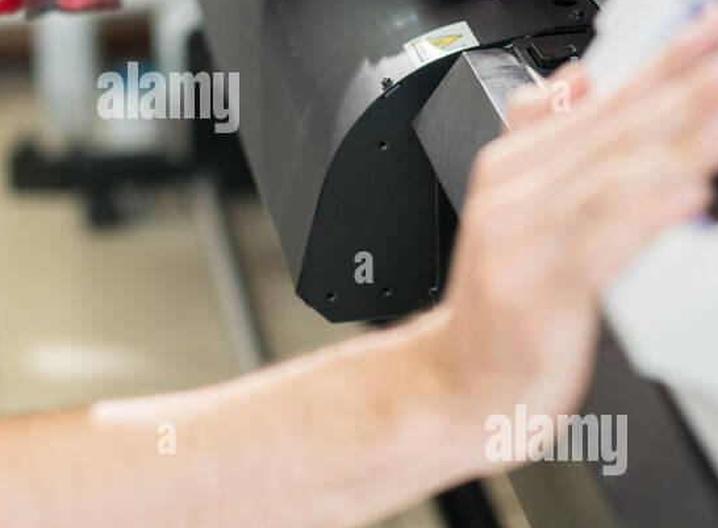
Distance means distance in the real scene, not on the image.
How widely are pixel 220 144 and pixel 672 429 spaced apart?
1713 mm

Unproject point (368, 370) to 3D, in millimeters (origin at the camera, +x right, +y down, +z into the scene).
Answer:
(3, 43, 616)

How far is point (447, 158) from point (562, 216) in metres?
0.27

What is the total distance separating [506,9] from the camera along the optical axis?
905mm

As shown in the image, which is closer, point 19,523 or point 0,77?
point 19,523

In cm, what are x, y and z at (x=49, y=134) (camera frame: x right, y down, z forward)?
(-57, -24, 270)

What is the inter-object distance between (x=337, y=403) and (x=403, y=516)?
1.43 meters

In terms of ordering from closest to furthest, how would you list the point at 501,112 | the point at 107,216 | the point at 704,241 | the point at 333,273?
the point at 704,241 < the point at 501,112 < the point at 333,273 < the point at 107,216

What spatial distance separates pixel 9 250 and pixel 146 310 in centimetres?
28

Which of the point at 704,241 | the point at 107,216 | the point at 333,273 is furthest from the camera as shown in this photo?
the point at 107,216

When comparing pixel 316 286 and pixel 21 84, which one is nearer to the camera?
pixel 316 286

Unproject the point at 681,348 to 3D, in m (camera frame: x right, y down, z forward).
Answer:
(0.11, 0.03, 0.54)

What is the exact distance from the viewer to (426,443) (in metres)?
0.61

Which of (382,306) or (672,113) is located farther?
(382,306)

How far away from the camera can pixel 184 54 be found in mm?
2041

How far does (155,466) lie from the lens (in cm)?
62

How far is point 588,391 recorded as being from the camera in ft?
2.38

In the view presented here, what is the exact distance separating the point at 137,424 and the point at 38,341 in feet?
5.65

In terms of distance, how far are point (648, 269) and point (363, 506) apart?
158 millimetres

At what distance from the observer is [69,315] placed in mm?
2363

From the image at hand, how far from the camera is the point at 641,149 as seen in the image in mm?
547

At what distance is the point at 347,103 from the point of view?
35.9 inches

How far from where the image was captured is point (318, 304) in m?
0.95
